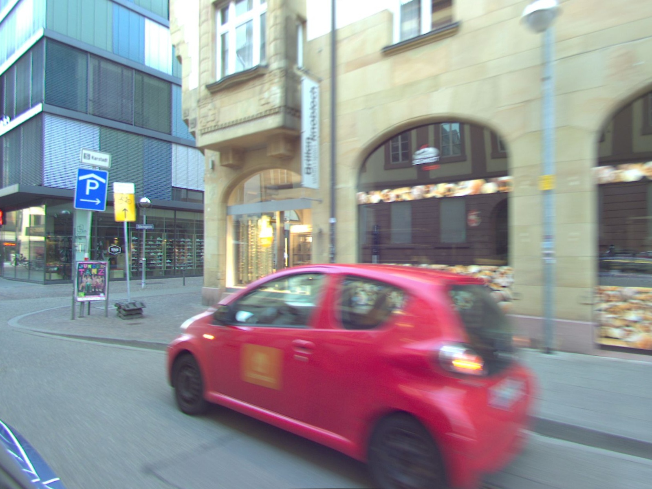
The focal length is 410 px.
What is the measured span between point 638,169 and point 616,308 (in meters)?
1.83

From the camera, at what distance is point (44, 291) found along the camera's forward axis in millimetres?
16303

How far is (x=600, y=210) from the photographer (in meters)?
5.49

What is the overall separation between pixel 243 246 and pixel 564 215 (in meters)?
7.73

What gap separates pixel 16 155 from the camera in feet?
67.8

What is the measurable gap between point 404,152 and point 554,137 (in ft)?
14.5

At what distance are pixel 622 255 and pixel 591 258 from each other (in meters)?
1.71

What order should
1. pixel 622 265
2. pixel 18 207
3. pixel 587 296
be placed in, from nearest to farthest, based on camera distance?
pixel 587 296
pixel 622 265
pixel 18 207

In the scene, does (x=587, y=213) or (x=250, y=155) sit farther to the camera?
(x=250, y=155)

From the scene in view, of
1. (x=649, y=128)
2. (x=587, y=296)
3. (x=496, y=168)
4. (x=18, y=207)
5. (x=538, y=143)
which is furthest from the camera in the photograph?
(x=18, y=207)

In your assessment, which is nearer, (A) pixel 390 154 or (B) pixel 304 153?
(B) pixel 304 153

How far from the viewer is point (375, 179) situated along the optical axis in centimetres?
871

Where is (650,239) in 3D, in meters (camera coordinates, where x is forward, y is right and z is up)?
(7.59, 6.24, 0.09)

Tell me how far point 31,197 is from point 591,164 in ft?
70.0

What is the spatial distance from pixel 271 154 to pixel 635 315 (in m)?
7.10

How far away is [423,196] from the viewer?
7.24 m

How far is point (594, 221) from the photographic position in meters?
5.43

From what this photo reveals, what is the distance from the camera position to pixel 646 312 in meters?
5.15

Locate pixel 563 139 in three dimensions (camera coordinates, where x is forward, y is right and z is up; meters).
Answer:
(5.62, 3.36, 1.44)

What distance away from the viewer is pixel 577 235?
5.52m

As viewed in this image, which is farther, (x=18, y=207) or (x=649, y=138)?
(x=18, y=207)

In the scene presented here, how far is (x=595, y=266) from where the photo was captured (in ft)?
17.9

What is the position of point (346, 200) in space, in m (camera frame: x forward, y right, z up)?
(8.07, 0.42, 0.85)
